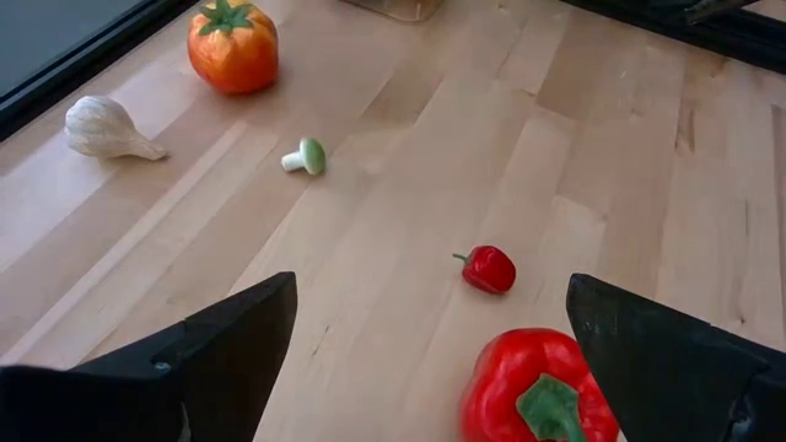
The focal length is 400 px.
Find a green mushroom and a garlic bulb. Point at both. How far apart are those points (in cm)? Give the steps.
Green mushroom: at (303, 157), depth ≈ 31.5 cm
Garlic bulb: at (108, 128), depth ≈ 29.6 cm
Gap across the image ≈ 14.5 cm
Depth gap = 31.5 − 29.6 = 1.9 cm
Straight-line distance = √(gap across the image² + depth gap²) = √(14.5² + 1.9²) = 14.6 cm
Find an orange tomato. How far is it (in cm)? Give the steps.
Pixel: (231, 48)
Opposite edges: (188, 48), (278, 48)
Span in the image = 278 − 188 = 90 px
Physical span ≈ 7.5 cm
Distance = focal length × physical span / span in the image = 400 × 7.5 / 90 = 33.3 cm
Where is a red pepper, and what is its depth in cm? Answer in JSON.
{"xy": [540, 387], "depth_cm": 18.4}
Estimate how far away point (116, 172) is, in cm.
31.6
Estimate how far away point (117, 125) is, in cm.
30.1
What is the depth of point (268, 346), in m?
0.090
